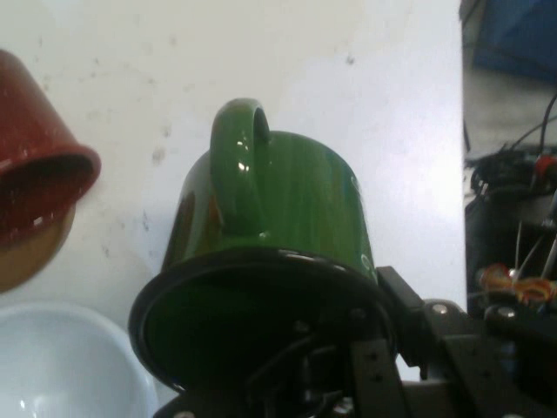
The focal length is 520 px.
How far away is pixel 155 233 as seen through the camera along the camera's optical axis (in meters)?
0.401

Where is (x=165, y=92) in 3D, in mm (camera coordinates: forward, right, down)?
(407, -88, -89)

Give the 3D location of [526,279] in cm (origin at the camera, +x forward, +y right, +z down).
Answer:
(69.6, 32.3, 9.3)

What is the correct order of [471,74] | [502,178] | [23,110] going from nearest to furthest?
[23,110] < [502,178] < [471,74]

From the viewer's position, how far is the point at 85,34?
411 millimetres

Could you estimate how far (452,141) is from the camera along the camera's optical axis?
1.326 feet

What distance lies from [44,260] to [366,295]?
1.051ft

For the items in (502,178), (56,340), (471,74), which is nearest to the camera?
(56,340)

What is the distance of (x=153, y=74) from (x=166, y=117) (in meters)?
0.036

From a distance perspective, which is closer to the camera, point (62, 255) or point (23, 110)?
point (23, 110)

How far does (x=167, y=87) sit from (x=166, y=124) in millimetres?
29

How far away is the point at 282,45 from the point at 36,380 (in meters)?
0.311

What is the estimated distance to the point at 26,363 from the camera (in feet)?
1.270

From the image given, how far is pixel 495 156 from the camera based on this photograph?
790mm

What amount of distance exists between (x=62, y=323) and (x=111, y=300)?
37 millimetres

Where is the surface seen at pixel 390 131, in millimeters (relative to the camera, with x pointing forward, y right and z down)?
(405, 85, -58)

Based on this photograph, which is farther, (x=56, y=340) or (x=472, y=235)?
(x=472, y=235)

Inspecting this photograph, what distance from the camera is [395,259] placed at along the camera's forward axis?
400 millimetres

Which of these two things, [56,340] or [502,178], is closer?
[56,340]

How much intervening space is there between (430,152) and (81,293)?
0.285 meters

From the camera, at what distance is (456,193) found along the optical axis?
0.402 metres

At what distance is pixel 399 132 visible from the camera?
40.5 centimetres

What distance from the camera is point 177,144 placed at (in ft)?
1.328
